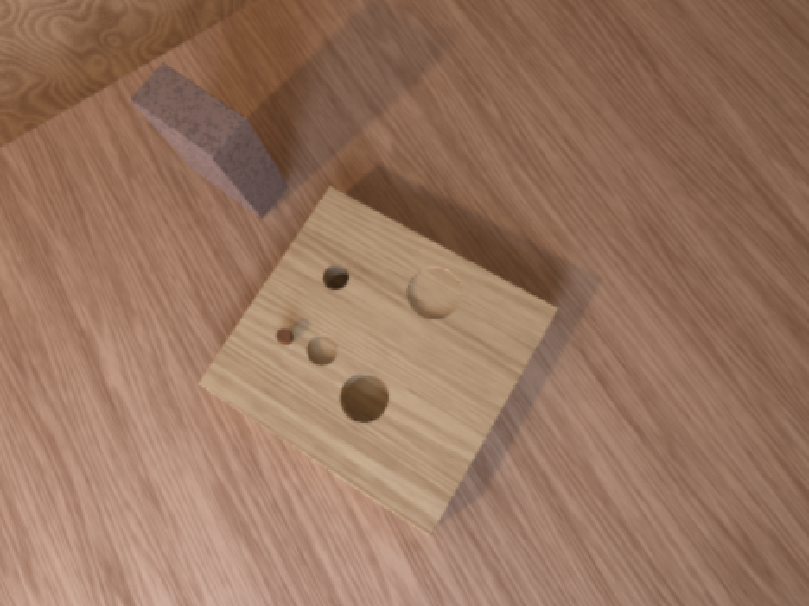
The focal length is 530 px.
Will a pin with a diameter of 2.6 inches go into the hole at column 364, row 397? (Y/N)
N
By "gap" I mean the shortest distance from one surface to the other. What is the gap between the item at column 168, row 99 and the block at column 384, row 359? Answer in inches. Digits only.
1.6
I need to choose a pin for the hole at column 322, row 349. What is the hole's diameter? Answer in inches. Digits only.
0.9
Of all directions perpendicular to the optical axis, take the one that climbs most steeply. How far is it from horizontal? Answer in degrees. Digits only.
15
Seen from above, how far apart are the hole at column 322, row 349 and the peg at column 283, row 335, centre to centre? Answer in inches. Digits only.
1.1
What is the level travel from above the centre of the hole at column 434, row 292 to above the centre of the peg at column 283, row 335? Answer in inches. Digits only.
4.2
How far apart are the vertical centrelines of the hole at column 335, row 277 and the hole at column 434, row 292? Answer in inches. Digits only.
2.8
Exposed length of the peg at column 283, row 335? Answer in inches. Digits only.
0.3
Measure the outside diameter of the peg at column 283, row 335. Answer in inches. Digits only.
0.4
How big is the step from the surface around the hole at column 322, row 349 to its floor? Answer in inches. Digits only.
0.2
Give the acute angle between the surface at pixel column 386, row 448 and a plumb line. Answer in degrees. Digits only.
90
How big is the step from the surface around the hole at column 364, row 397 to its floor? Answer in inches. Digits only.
0.7
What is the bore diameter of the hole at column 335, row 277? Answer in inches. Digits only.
0.7
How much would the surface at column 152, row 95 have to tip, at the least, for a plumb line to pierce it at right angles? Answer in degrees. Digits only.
0
